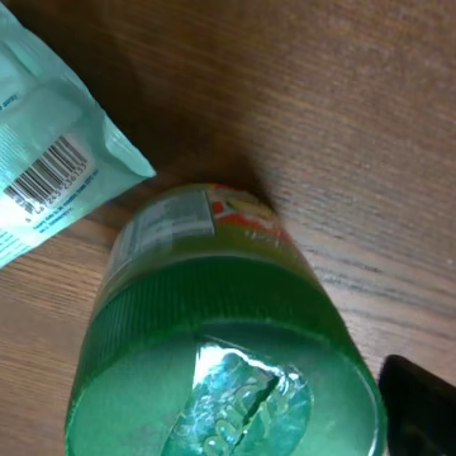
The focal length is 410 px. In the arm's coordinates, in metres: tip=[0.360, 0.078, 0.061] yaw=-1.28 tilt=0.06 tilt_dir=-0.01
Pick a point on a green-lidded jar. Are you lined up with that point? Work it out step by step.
Green-lidded jar: at (224, 373)
Going straight down, the gripper lands at: (167, 377)
Gap right in the picture: about 0.010 m
Gap up in the picture: about 0.014 m
Picture right, in the arm's axes = (cos(yaw), sin(yaw)) = (cos(-1.28), sin(-1.28)) = (0.287, -0.958)
Picture up, in the arm's axes = (-sin(yaw), cos(yaw)) = (0.958, 0.287)
Move = gap right * picture right + gap up * picture up = 0.010 * (0.287, -0.958) + 0.014 * (0.958, 0.287) = (0.016, -0.006) m
New position = tip + move = (0.360, 0.078) + (0.016, -0.006) = (0.376, 0.072) m
Distance to move = sqrt(0.016^2 + (-0.006)^2) = 0.017 m
Lined up (within 0.02 m)? 0.017 < 0.02, so yes
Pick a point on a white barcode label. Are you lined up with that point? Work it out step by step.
White barcode label: at (58, 171)
Going straight down, the gripper lands at: (167, 377)
Gap right in the picture: about -0.032 m
Gap up in the picture: about 0.038 m
Picture right, in the arm's axes = (cos(yaw), sin(yaw)) = (cos(-1.28), sin(-1.28)) = (0.287, -0.958)
Picture up, in the arm's axes = (-sin(yaw), cos(yaw)) = (0.958, 0.287)
Move = gap right * picture right + gap up * picture up = -0.032 * (0.287, -0.958) + 0.038 * (0.958, 0.287) = (0.027, 0.042) m
New position = tip + move = (0.360, 0.078) + (0.027, 0.042) = (0.387, 0.120) m
Distance to move = sqrt(0.027^2 + 0.042^2) = 0.050 m
Lined up (within 0.02 m)? 0.050 >= 0.02, so no
